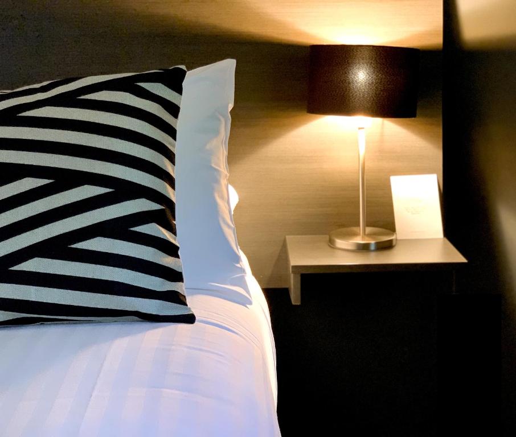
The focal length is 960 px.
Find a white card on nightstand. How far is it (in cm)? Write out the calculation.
Location: (417, 206)
Edge pixels: (410, 175), (422, 238)
Span in pixels = sqrt((422 - 410)**2 + (238 - 175)**2) = 64 px
True span ~ 15.2 cm
Distance from the camera = focal length * true span / span in pixels = 960 * 15.2 / 64 = 228.0 cm
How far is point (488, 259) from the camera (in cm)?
219.2
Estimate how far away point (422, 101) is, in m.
2.299
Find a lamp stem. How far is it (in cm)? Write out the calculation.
Location: (361, 178)
Edge pixels: (361, 127), (363, 236)
Span in pixels = sqrt((363 - 361)**2 + (236 - 127)**2) = 109 px
True span ~ 24.9 cm
Distance from the camera = focal length * true span / span in pixels = 960 * 24.9 / 109 = 219.3 cm
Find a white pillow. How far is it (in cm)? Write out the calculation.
Location: (208, 182)
Edge pixels: (203, 67), (211, 288)
Span in pixels = sqrt((211 - 203)**2 + (288 - 67)**2) = 221 px
True span ~ 42.2 cm
Distance from the camera = focal length * true span / span in pixels = 960 * 42.2 / 221 = 183.3 cm
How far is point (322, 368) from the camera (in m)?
2.349
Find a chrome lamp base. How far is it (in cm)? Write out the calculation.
Location: (361, 240)
Edge pixels: (328, 239), (395, 239)
Span in pixels = 395 - 328 = 67 px
True span ~ 15.4 cm
Distance from the camera = focal length * true span / span in pixels = 960 * 15.4 / 67 = 220.7 cm
